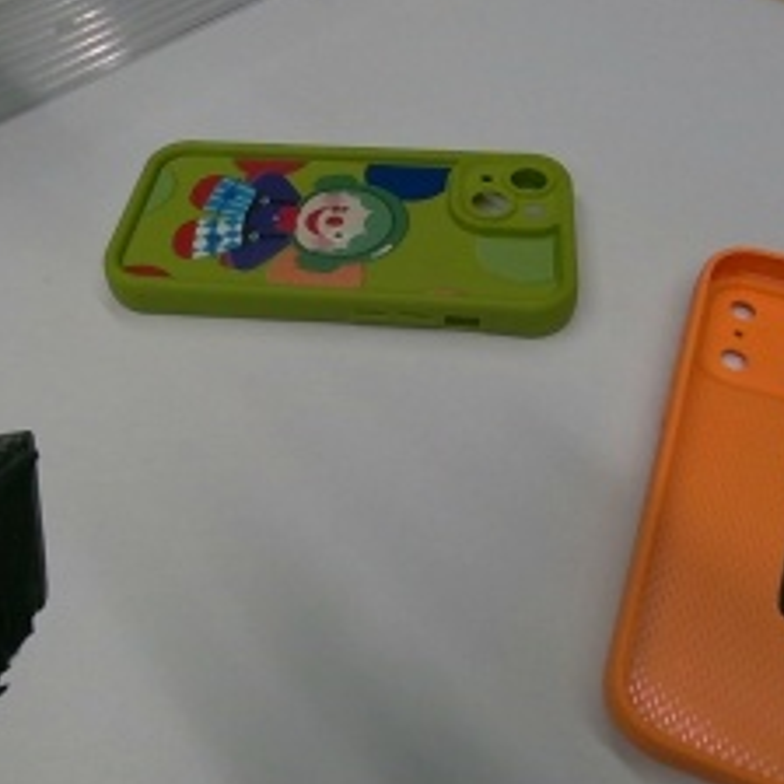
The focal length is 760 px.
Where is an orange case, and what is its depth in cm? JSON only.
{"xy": [729, 701], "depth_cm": 16.7}
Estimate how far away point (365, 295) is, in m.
0.23
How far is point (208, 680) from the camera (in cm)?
18.0
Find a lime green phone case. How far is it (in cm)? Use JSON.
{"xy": [393, 236], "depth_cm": 24.9}
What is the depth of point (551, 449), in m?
0.21
